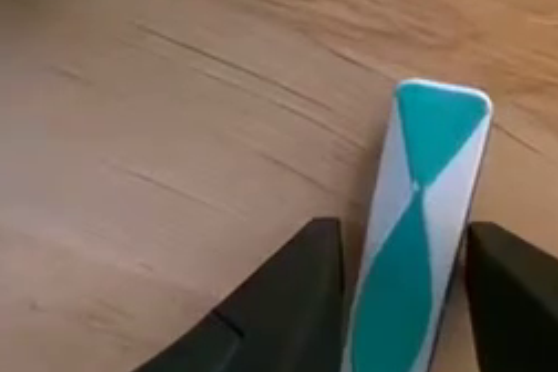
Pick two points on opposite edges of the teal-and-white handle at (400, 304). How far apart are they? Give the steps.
Real size ≈ 1.3 cm
Edges: (355, 295), (442, 314)
Size in the image = sqrt((442 - 355)^2 + (314 - 295)^2) = 89 px
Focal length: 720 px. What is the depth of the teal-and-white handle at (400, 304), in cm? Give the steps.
Depth = focal length * real size / size in the image = 720 * 1.3 / 89 = 10.5 cm
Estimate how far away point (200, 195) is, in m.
0.108
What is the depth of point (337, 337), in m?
0.094
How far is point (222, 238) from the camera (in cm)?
10.8
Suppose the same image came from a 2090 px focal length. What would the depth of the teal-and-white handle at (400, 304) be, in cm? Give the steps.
Depth = focal length * real size / size in the image = 2090 * 1.3 / 89 = 30.5 cm
